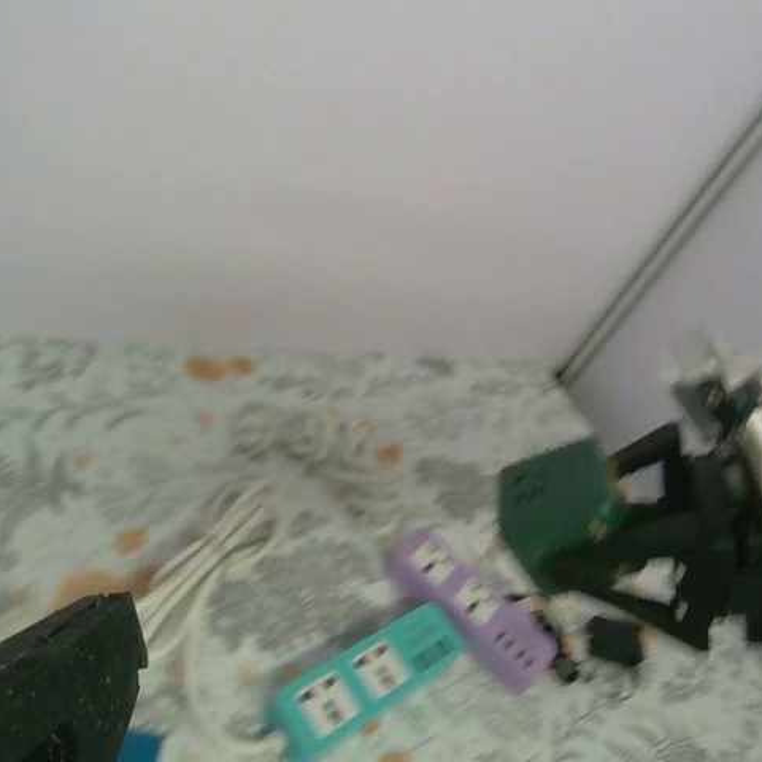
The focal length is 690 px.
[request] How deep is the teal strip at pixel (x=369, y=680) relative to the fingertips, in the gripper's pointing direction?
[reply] Around 280 mm forward.
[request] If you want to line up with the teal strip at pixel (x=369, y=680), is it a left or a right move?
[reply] It's left for the teal strip at pixel (x=369, y=680).
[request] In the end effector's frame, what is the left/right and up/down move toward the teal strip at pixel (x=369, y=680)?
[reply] It's 59 mm left and 329 mm down in the gripper's frame.
